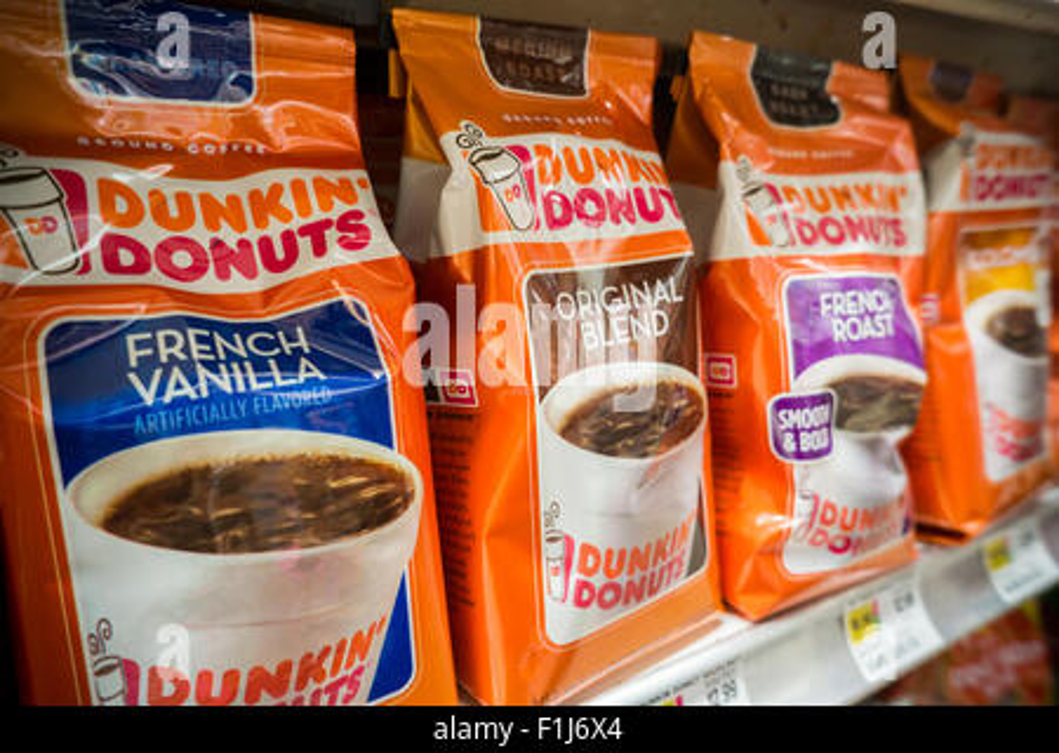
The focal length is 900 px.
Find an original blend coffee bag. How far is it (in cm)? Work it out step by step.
Pixel: (554, 354)
Endpoints: (516, 24), (587, 683)
Size in the image = √((587 - 516)² + (683 - 24)²) = 663 px
True size ≈ 20.5 cm
Distance = focal length × true size / size in the image = 900 × 20.5 / 663 = 27.8 cm
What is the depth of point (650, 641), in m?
0.29
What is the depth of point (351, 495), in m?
0.24
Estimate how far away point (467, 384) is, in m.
0.27
